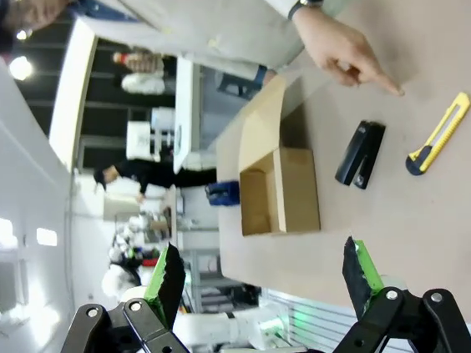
(1) If the arm reached for the image centre instead of the black stapler, which way would it be off from the black stapler, right or left?
Solution: Left.
(2) After flipping this image so left swaps with right, is the black stapler on the left or right?
Solution: Left.
